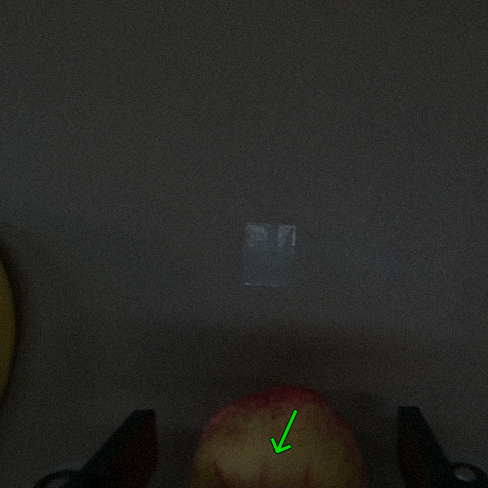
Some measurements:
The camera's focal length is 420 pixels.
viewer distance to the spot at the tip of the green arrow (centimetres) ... 14.2
